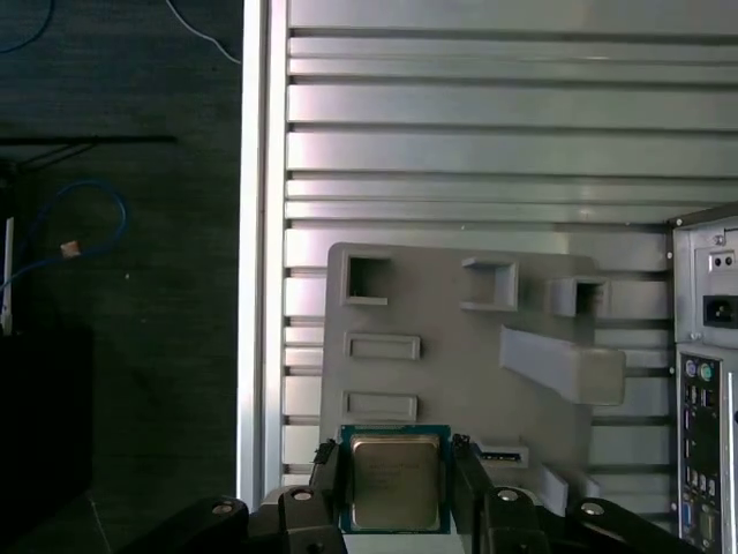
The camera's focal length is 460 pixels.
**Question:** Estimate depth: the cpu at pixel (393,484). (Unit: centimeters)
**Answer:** 14.8 centimeters

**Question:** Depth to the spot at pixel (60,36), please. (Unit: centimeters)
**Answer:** 124.0 centimeters

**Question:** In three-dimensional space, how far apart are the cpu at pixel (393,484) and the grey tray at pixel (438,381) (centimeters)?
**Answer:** 22.2 centimeters

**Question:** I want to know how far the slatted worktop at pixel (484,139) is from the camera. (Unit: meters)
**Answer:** 0.376 meters

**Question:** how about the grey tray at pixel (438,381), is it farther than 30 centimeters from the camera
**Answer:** yep

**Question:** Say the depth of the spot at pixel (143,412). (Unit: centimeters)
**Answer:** 120.4 centimeters

